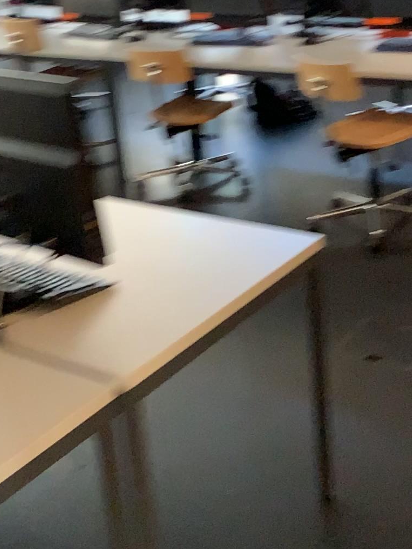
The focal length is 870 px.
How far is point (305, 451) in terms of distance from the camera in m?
2.57

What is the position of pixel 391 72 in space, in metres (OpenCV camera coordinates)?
(0.77, -0.84, 3.54)

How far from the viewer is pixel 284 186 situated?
459 centimetres

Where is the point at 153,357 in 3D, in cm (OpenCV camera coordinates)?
(-10, 15, 164)

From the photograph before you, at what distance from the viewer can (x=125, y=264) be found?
206 cm

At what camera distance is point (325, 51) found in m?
3.94

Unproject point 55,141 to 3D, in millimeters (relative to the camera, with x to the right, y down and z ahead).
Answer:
(-278, -247, 1611)

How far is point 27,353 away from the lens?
170cm

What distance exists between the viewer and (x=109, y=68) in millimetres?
4366

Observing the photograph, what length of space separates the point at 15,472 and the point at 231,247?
85 centimetres

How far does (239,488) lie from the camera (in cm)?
244

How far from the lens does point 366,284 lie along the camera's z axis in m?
3.53

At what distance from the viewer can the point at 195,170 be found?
15.5 ft

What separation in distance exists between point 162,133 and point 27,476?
11.0 feet
